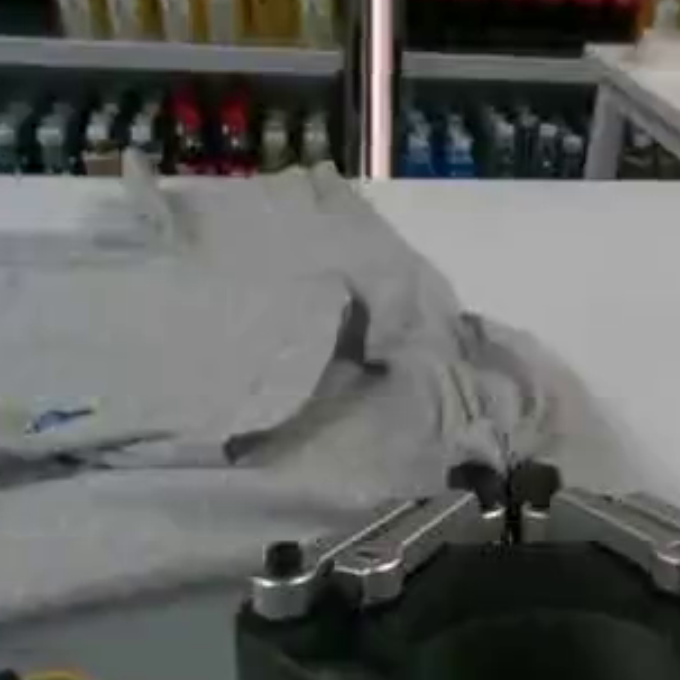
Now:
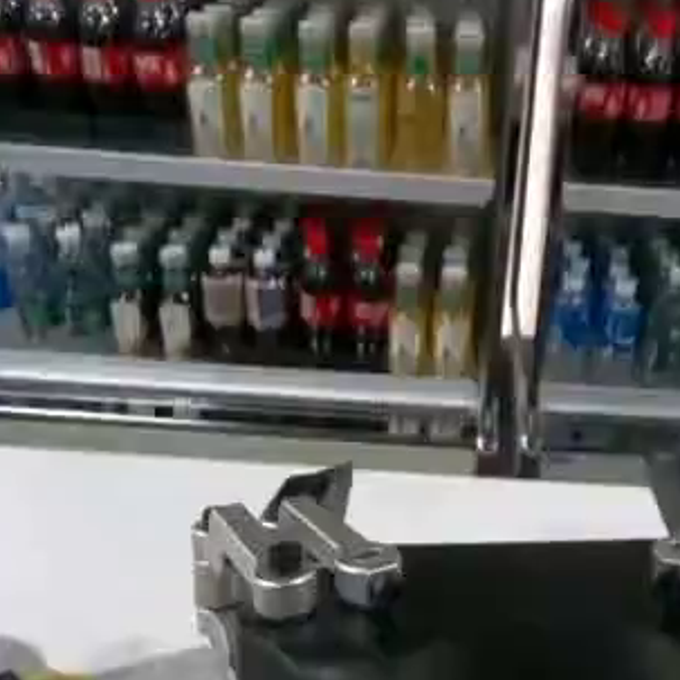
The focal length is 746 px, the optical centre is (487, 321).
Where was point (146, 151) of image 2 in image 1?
[15, 34]
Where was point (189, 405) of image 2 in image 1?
hidden
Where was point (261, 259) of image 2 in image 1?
[137, 134]
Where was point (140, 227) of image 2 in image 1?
[10, 114]
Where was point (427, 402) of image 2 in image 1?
hidden
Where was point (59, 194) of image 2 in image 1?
out of view
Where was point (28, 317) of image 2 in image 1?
out of view
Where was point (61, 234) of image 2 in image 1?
out of view
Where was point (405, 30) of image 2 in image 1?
out of view
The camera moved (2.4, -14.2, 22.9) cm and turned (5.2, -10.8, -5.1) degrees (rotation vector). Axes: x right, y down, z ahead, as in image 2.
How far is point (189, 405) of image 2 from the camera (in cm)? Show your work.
In image 1: hidden, so can't triangulate
Depth ≈ 111.0 cm
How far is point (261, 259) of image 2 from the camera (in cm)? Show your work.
In image 1: (137, 134)
Lens distortion: small
With the camera's turn undone = (137, 134) rotated by (-5.2, 10.8, 5.1) degrees = (314, 192)
Parallax in y = 192 - 259 = -67 px
Pixels from centre = 192 - 321 = -129 px
Depth = (focal length × move down - pixels from centre × move ahead) / parallax = (746 × (-14.2) - (-129) × 22.9) / (-67) = (-10593.2 - (-2954.1)) / (-67) = -7639.1 / (-67) = 114.0 cm
